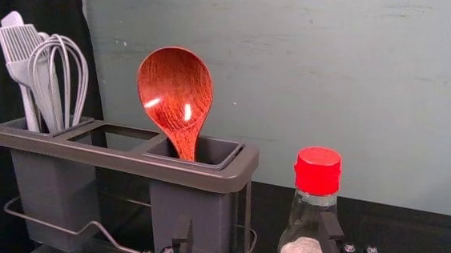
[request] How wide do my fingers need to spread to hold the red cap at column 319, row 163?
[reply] 2.9 cm
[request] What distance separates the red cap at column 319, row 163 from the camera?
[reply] 19.9 cm
